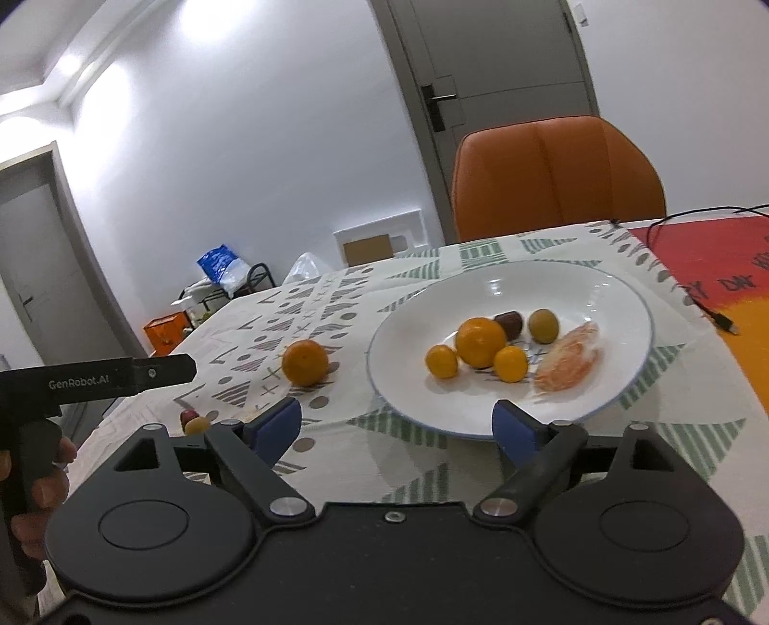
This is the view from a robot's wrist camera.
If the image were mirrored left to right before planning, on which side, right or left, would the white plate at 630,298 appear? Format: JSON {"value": "left"}
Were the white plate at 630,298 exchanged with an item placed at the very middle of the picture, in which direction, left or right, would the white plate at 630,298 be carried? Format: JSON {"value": "left"}
